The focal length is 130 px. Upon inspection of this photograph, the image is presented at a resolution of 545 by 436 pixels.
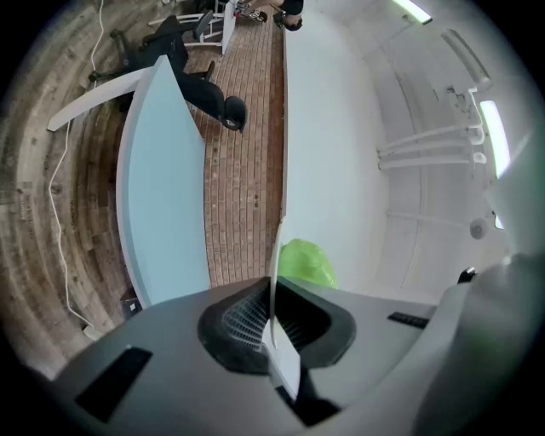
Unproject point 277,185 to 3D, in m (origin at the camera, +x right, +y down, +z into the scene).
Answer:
(0.042, -0.263, 1.088)

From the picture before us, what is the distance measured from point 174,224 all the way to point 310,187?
3.183 feet

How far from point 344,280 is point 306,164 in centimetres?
140.8

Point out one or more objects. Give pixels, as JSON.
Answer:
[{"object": "plate", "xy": [273, 280]}, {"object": "cabbage", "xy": [306, 262]}]

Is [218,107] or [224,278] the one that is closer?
[218,107]

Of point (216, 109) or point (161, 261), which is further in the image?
point (216, 109)

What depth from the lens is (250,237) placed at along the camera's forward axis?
3.542 ft

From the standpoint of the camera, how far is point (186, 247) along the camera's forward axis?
54.9 centimetres

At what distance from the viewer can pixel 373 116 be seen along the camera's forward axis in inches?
47.11

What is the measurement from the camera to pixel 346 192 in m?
1.167

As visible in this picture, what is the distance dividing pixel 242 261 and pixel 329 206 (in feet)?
3.094

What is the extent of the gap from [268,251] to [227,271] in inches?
16.10

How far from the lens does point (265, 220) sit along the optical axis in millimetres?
1100

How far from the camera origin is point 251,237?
108.2cm

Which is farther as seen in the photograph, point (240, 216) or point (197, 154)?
point (240, 216)

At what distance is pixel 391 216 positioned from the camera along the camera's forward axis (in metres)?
1.417

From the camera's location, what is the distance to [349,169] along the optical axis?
114.6 cm

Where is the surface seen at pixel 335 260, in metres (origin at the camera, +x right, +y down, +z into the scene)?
(0.680, 0.479, 1.247)
